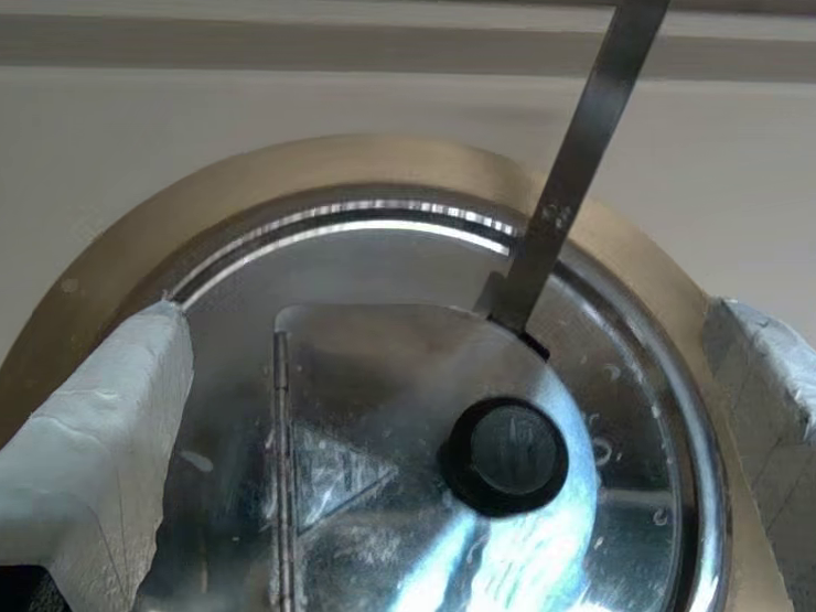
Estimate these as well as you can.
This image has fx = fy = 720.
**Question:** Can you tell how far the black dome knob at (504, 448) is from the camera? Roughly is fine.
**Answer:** 0.25 m.

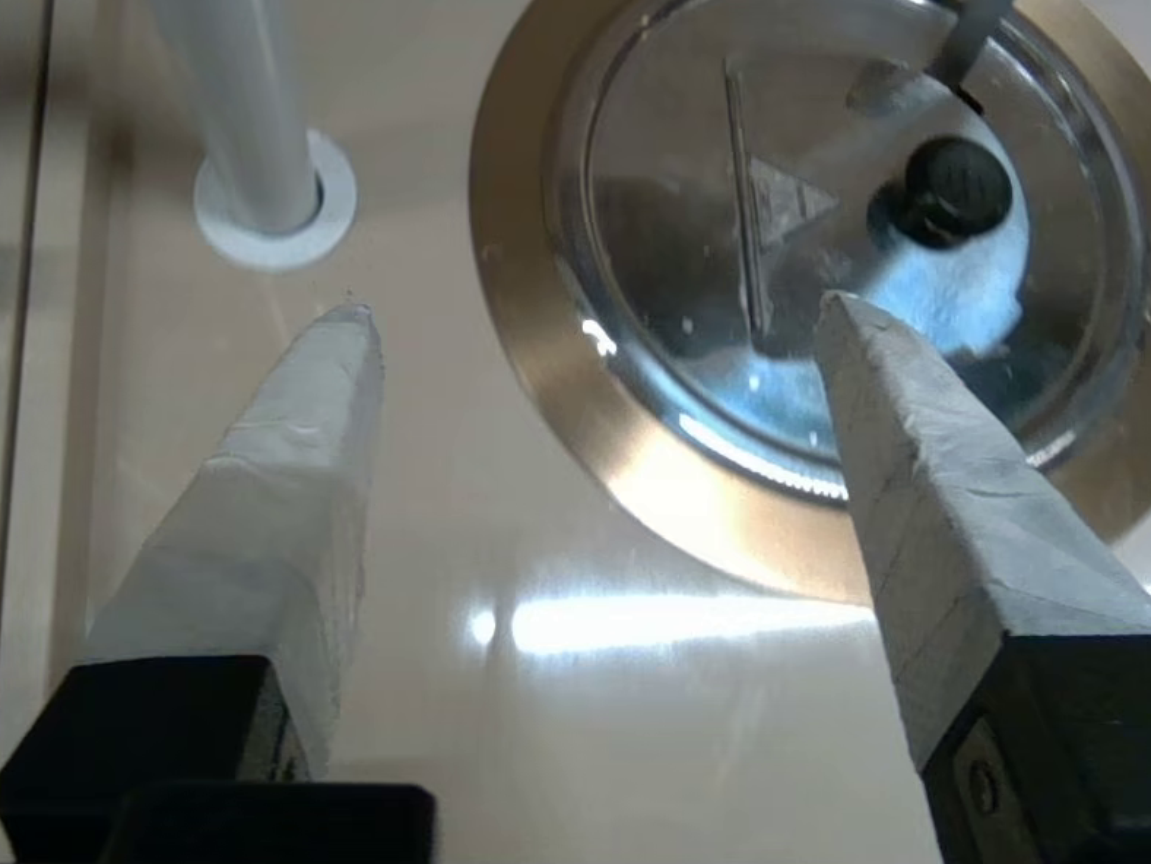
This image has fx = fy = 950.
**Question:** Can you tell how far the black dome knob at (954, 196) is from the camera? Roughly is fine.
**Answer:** 0.36 m.

